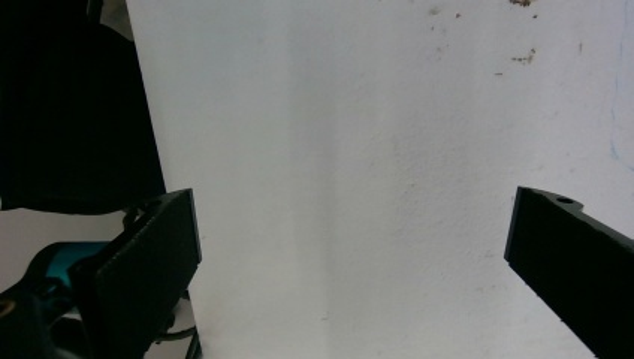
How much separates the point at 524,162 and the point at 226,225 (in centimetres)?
21.0

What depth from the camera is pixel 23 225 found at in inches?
34.23

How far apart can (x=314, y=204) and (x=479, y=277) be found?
136 millimetres

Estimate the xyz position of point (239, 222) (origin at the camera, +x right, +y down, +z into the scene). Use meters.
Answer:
(-0.054, 0.030, 0.229)

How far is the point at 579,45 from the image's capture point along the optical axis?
20.1 cm

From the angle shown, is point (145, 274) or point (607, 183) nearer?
point (145, 274)

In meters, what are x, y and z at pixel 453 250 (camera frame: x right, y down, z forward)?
(0.100, 0.052, 0.236)

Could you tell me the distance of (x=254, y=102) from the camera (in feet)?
0.686

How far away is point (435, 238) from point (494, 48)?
13.1cm

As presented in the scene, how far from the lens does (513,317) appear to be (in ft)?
0.824

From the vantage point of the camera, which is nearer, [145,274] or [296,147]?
[145,274]

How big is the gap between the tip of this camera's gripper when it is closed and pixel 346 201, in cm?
11.4

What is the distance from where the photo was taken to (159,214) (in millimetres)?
76

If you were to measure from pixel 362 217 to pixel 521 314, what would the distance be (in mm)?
150

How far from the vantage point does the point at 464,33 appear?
0.652 feet

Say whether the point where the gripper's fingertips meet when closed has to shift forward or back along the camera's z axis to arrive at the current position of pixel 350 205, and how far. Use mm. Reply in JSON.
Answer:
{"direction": "forward", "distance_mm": 114}

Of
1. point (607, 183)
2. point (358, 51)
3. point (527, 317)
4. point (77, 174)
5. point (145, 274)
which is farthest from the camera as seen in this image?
point (77, 174)

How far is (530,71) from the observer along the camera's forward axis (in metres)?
0.205

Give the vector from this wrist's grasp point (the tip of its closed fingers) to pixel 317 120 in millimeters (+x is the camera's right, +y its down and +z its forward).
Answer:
(-8, -45, 99)

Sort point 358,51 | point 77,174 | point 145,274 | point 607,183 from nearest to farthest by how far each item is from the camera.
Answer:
1. point 145,274
2. point 358,51
3. point 607,183
4. point 77,174

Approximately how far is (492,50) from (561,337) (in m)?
0.230

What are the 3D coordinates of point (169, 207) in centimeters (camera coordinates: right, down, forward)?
(-3.7, 0.7, 8.1)

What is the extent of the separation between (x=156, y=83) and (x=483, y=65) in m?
0.208

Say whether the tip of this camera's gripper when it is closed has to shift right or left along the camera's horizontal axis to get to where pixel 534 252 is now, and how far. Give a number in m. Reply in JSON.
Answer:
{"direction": "right", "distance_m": 0.052}

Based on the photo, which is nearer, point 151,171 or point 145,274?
point 145,274

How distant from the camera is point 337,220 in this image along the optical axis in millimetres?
229

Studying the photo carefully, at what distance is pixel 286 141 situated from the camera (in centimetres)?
21.5
